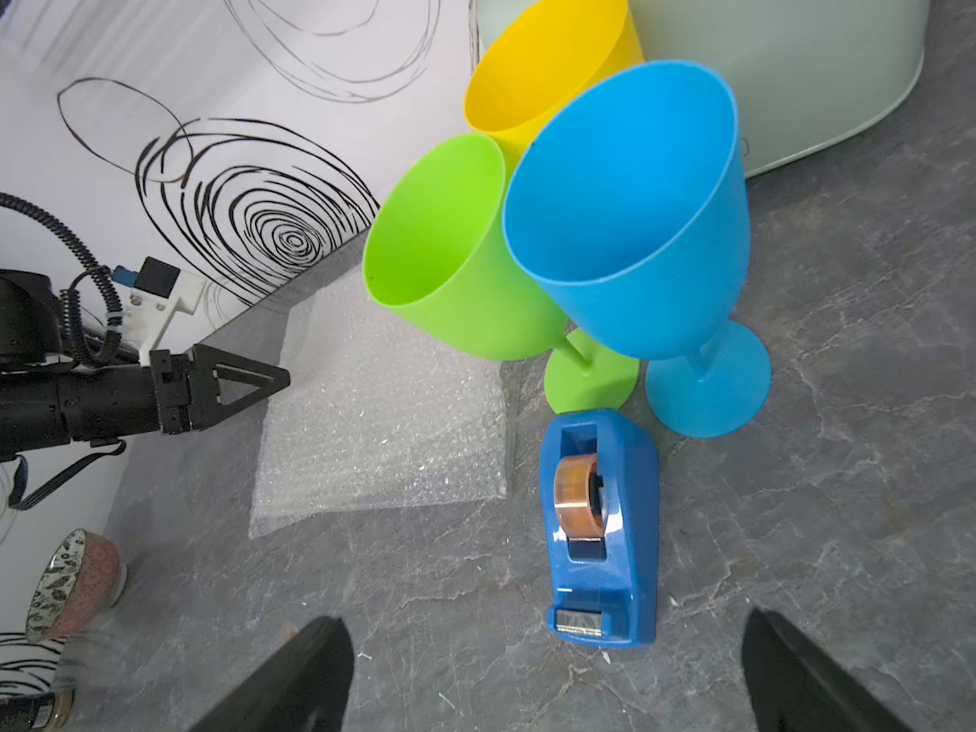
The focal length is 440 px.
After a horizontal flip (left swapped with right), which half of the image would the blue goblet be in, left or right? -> Left
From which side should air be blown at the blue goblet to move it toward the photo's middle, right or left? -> Right
